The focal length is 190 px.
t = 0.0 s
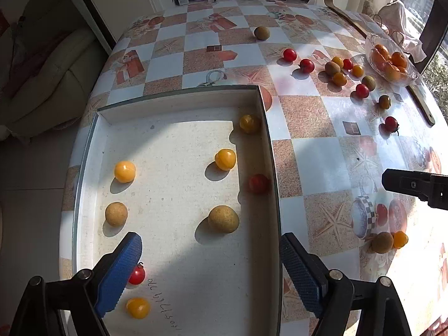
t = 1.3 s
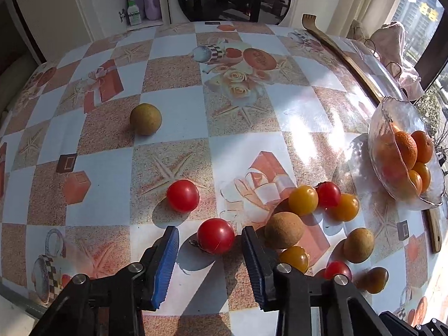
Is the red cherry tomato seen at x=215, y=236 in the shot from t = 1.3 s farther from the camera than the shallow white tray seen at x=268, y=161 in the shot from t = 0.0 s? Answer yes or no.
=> no
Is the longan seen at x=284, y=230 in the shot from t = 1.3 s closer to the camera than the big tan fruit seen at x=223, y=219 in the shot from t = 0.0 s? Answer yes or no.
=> yes
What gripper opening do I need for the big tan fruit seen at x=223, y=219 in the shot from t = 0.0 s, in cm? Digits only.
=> 2.7
